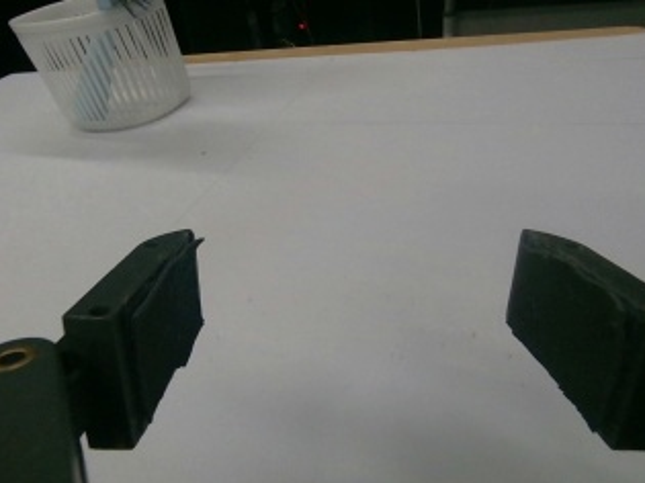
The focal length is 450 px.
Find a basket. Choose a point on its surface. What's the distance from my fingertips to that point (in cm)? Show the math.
Where the fingertips would meet: at (353, 271), depth ≈ 11.2 cm
Basket: at (105, 68), depth ≈ 35.7 cm
Ahead = object depth - fingertip depth = 35.7 - 11.2 = 24.5 cm
Right of the fingertips ≈ -18.1 cm
Down from the fingertips ≈ -14.9 cm
Total distance = √(ahead² + right² + down²) = √(24.5² + (-18.1)² + (-14.9)²) = 33.9 cm
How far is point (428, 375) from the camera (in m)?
0.161
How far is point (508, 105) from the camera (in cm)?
30.3
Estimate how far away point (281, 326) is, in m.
0.190
